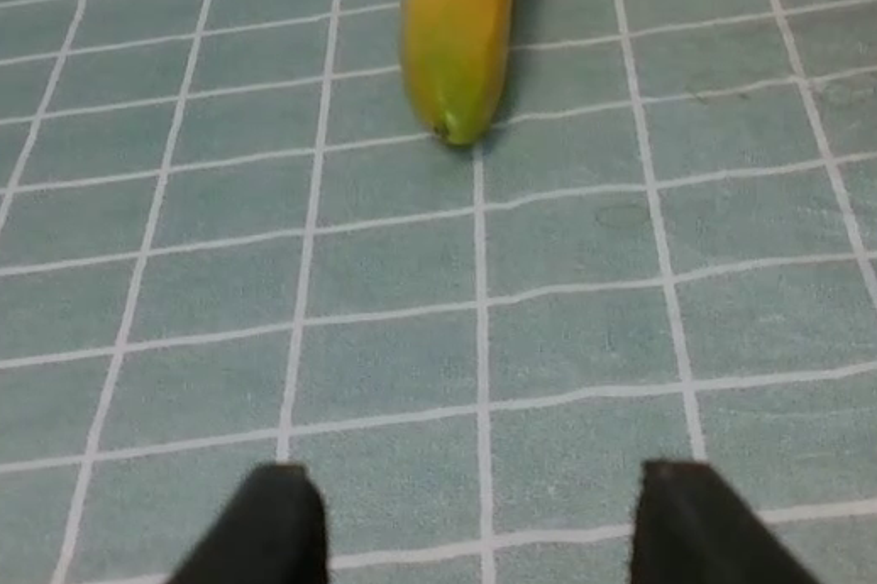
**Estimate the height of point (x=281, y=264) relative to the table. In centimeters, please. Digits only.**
0.0

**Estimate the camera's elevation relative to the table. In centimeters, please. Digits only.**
24.7

